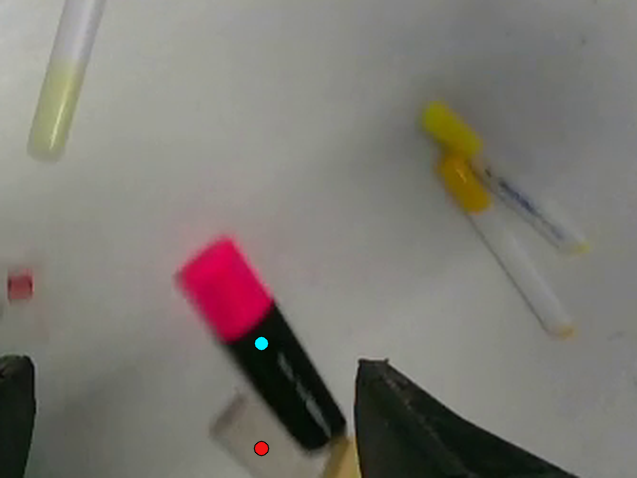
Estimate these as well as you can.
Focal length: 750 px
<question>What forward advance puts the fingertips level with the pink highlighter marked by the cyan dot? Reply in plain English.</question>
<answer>Depth-wise, along the approach, the pink highlighter marked by the cyan dot lies in front of the fingers by 9.3 cm.</answer>
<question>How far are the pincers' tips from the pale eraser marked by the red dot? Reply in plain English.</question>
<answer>Measured at the fingertips, my distance to the pale eraser marked by the red dot is 17.2 cm.</answer>
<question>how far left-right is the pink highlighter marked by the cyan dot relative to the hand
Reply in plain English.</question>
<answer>Measured left/right from the fingertips, the pink highlighter marked by the cyan dot sits 2.2 cm right.</answer>
